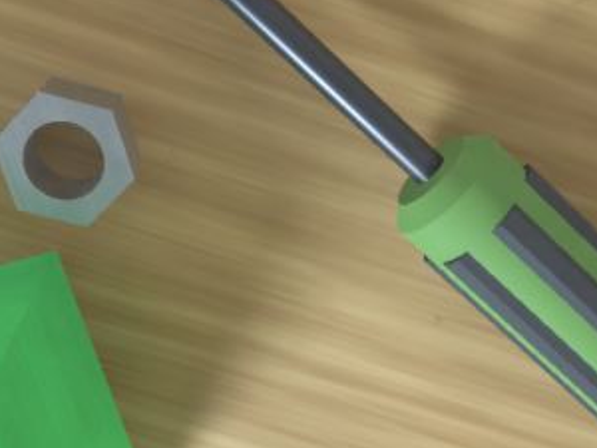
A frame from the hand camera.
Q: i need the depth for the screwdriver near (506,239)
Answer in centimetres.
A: That's 16.5 centimetres.
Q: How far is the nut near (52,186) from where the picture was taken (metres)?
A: 0.177 metres or so.
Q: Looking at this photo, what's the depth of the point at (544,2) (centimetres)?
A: Looks like 17.4 centimetres.
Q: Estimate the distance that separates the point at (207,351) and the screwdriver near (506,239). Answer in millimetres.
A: Just about 58 millimetres.
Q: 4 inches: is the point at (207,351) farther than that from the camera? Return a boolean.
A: True
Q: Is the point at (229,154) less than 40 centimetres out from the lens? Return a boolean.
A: True
